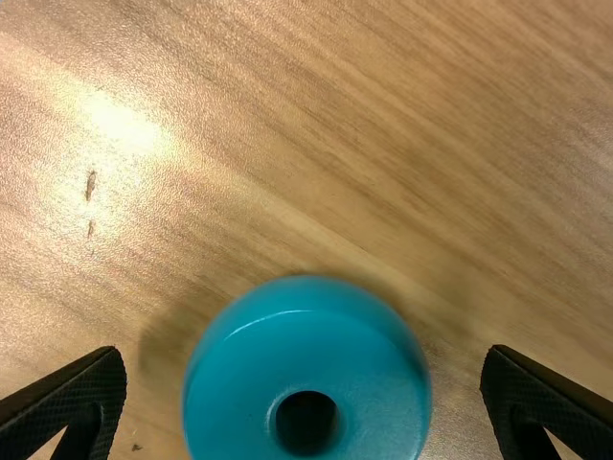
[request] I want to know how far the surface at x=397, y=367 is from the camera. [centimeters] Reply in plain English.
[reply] That's 8 centimetres.
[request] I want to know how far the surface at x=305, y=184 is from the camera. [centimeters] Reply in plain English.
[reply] That's 10 centimetres.
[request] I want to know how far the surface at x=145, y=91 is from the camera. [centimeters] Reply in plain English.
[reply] That's 9 centimetres.
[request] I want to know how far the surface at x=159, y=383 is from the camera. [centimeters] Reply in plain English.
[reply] That's 11 centimetres.
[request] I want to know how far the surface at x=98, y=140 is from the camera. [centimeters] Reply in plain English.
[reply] That's 9 centimetres.
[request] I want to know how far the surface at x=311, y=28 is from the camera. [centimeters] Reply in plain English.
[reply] That's 9 centimetres.
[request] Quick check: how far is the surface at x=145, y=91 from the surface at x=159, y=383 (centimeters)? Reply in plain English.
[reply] About 8 centimetres apart.
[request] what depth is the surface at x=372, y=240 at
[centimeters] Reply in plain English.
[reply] Maybe 10 centimetres.
